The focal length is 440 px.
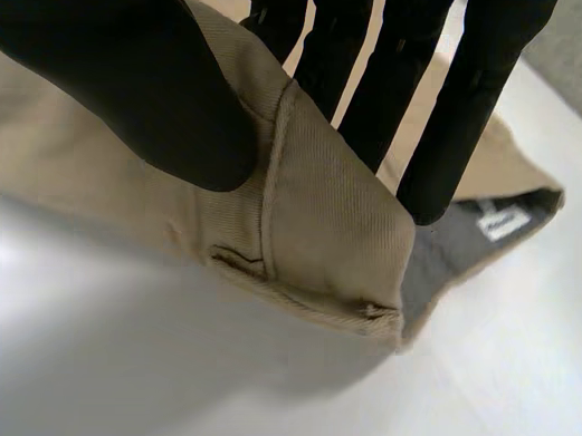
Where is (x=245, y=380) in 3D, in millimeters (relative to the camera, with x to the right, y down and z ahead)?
(-17, 62, 169)

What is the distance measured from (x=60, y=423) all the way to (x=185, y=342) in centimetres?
4.8

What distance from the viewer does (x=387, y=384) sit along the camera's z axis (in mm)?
197

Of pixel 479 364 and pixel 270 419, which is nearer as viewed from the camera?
pixel 270 419

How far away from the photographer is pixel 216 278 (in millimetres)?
189

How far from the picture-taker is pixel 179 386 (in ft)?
0.516

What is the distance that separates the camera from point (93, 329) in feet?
0.506

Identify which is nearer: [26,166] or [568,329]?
[26,166]

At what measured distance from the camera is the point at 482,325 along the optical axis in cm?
24.7

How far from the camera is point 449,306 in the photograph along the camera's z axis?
0.244 m

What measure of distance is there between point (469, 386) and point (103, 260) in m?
0.181

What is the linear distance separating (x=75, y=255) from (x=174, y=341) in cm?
5.0

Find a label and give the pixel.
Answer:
(499, 222)

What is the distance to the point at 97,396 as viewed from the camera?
5.66 inches

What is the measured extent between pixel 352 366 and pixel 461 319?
0.082 meters

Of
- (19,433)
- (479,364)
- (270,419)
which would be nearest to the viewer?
(19,433)

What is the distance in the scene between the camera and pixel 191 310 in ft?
0.576

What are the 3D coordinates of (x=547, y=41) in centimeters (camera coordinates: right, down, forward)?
(35.9, -24.7, 61.0)
